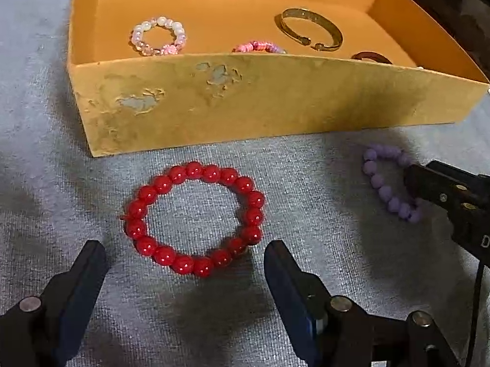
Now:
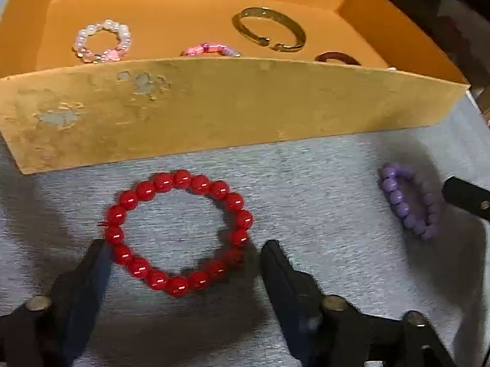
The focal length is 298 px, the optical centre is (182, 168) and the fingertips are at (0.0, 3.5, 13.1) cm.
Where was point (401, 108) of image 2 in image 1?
[428, 105]
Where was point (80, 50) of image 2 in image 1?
[139, 44]
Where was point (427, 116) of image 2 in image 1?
[452, 113]
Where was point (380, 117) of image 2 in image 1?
[408, 113]
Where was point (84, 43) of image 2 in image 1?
[141, 38]
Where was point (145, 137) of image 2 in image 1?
[210, 124]
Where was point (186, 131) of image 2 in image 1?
[245, 119]
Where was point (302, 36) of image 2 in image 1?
[338, 36]
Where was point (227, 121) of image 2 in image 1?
[280, 112]
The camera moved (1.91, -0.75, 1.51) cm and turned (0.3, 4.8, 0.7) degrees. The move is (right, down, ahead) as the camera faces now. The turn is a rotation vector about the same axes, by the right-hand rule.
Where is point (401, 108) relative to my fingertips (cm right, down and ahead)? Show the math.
In image 1: (428, 105)
Lens distortion: too large to triangulate
Estimated depth ≈ 17.2 cm
Right of the camera ≈ 16.1 cm
Down from the camera ≈ -4.4 cm
From the fingertips = (right, down, depth) - fingertips = (16.1, -4.4, 17.2) - (0.0, 3.5, 13.1) = (16.1, -7.9, 4.1) cm
Is that point where the fingertips would close? no
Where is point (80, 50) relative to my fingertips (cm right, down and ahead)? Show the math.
In image 1: (139, 44)
Lens distortion: too large to triangulate
Estimated depth ≈ 18.0 cm
Right of the camera ≈ -6.8 cm
Down from the camera ≈ -8.0 cm
From the fingertips = (right, down, depth) - fingertips = (-6.8, -8.0, 18.0) - (0.0, 3.5, 13.1) = (-6.8, -11.5, 4.9) cm
Is that point where the fingertips would close? no
